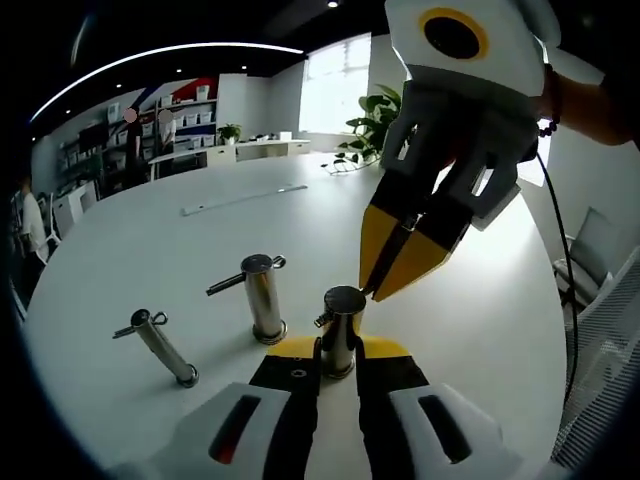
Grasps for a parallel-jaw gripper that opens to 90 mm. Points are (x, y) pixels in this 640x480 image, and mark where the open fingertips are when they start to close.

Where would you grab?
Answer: [[242, 286], [286, 318]]

